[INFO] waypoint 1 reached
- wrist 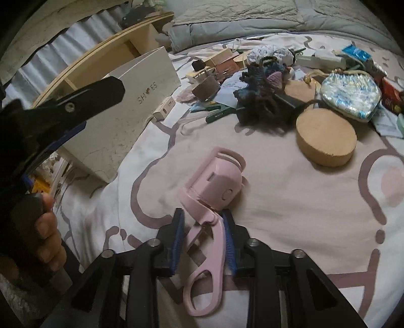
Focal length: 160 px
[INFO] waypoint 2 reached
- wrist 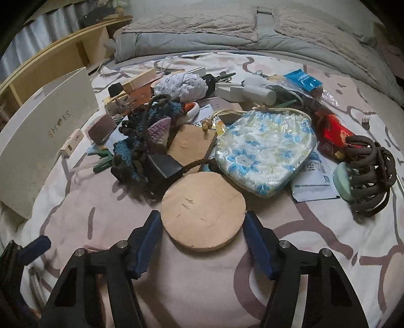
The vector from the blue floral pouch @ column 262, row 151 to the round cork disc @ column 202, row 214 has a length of 7 cm.
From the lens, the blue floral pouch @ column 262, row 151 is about 12 cm away.
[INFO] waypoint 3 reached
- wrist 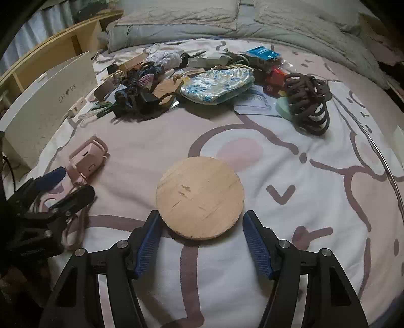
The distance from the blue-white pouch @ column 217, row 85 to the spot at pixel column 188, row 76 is 7 cm.
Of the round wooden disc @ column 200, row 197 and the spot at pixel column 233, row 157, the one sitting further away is the spot at pixel column 233, row 157.
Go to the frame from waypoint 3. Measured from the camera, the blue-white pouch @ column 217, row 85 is 18 cm away.
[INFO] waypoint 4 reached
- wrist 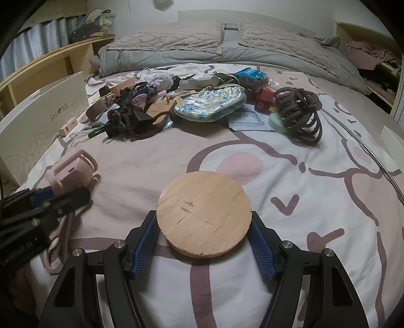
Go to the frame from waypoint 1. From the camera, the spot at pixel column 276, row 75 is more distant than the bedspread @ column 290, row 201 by 3 cm.
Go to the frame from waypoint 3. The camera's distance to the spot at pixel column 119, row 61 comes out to 39 cm.
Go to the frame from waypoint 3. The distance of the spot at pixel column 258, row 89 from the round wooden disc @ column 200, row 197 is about 21 cm.
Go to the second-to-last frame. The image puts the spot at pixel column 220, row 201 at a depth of 10 cm.
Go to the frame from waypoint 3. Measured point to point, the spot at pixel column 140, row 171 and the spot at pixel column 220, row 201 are 8 cm apart.
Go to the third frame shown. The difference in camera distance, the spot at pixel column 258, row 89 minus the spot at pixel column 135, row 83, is 3 cm.
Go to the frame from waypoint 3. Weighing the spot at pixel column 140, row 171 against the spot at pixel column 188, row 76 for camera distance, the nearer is the spot at pixel column 140, row 171.
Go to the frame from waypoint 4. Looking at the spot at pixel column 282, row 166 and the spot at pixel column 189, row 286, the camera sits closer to the spot at pixel column 189, row 286.
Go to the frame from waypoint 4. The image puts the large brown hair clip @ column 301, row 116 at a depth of 16 cm.
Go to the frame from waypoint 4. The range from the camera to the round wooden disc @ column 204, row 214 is 10 cm.
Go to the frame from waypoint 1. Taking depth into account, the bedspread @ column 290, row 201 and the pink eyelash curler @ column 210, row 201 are 6 cm apart.
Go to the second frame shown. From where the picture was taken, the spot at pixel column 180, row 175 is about 13 cm away.
